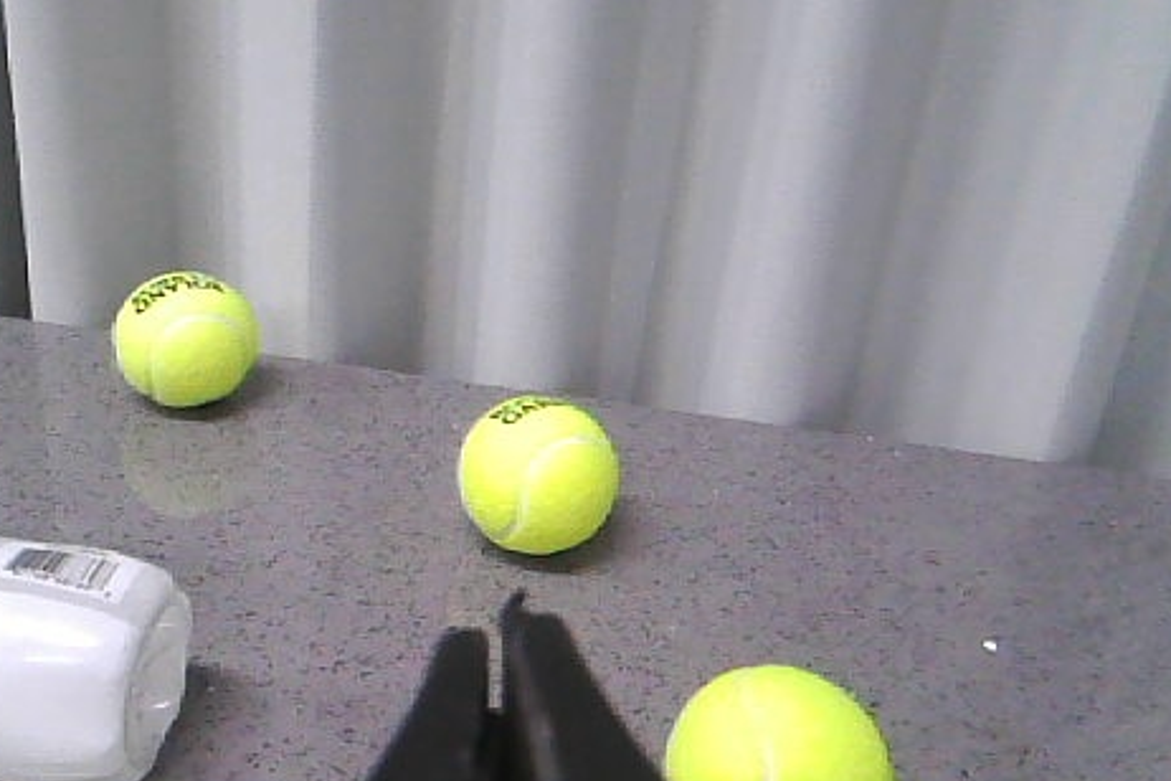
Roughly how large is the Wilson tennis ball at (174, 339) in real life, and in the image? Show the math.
True size ≈ 6.8 cm
Edges: (112, 339), (257, 339)
Apparent size = 257 - 112 = 145 px
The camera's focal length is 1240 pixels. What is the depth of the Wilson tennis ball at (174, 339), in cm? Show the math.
Distance = focal length · true size / apparent size = 1240 · 6.8 / 145 = 58.2 cm
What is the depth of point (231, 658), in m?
0.461
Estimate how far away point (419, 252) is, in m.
0.696
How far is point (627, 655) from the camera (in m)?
0.478
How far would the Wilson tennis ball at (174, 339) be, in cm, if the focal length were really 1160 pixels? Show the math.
Distance = focal length · true size / apparent size = 1160 · 6.8 / 145 = 54.4 cm
